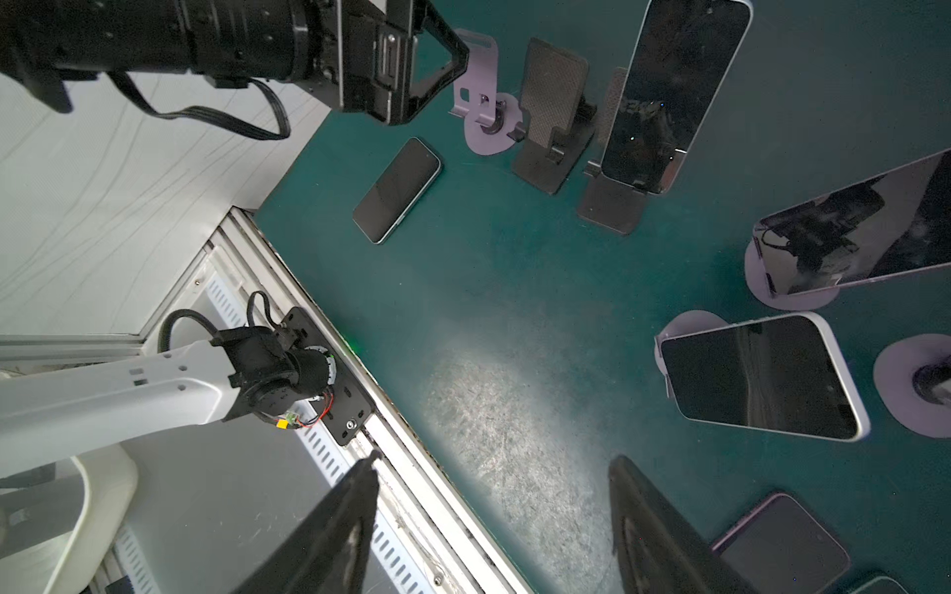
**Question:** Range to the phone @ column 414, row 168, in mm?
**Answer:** 477 mm.

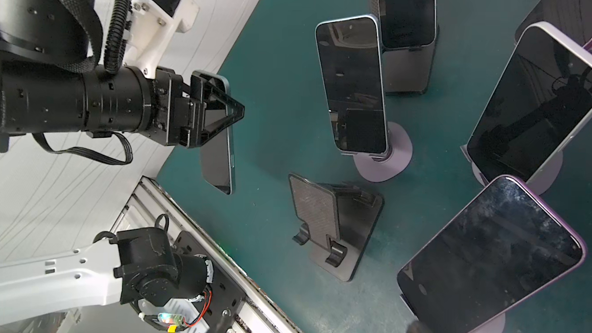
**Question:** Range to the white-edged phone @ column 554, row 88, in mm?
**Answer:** 210 mm.

